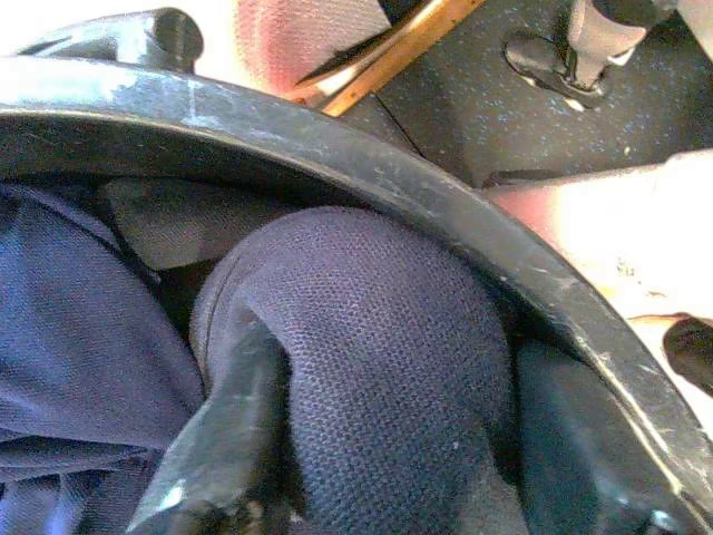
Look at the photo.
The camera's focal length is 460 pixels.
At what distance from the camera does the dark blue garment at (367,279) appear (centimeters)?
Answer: 7.3 cm.
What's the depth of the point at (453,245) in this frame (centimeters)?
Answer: 7.6 cm.
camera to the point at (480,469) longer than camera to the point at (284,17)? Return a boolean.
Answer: False
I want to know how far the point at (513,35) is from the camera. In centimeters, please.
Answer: 64.6 cm.
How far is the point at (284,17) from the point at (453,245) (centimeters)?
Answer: 30.2 cm.
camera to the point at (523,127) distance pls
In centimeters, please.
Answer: 68.6 cm.
